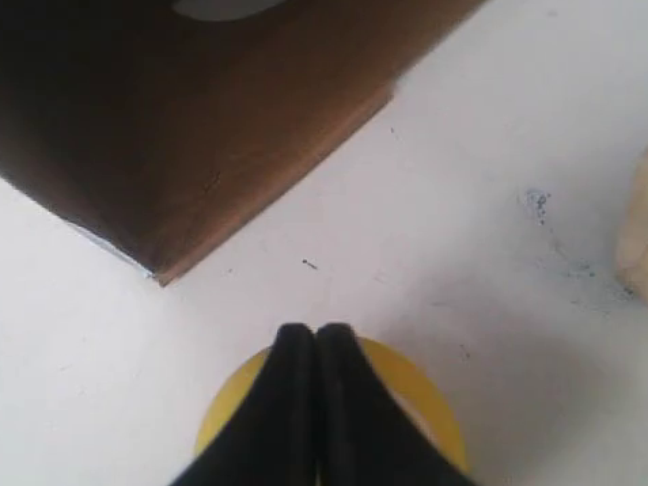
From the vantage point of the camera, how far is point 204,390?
203mm

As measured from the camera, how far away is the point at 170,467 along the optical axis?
19.5 cm

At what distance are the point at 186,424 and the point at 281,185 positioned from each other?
0.081 meters

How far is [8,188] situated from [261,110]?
10.9 cm

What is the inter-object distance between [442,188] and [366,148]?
0.031 metres

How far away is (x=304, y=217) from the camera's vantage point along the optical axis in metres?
0.221

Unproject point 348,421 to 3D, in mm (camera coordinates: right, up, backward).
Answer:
(3, -22, -86)

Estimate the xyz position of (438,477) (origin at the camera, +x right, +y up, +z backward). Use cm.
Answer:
(1.2, -2.5, -7.4)

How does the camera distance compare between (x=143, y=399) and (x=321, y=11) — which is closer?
(x=143, y=399)

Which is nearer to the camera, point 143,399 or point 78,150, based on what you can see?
point 143,399

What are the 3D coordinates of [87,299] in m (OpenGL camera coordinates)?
(-0.081, -0.019, -0.230)

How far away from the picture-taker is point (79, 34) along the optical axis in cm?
28.9

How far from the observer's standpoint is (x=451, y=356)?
18.8 centimetres

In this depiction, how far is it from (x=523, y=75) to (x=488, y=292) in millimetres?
79

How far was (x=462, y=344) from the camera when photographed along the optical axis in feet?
0.619

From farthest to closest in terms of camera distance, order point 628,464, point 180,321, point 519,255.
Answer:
1. point 180,321
2. point 519,255
3. point 628,464

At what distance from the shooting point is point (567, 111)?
213mm

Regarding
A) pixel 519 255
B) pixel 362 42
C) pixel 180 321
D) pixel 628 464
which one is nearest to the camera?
pixel 628 464

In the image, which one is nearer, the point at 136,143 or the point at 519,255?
the point at 519,255

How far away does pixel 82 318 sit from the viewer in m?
0.227

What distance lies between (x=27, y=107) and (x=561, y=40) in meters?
0.210

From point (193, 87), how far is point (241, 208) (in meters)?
0.063

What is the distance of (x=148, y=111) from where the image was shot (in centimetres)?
25.6
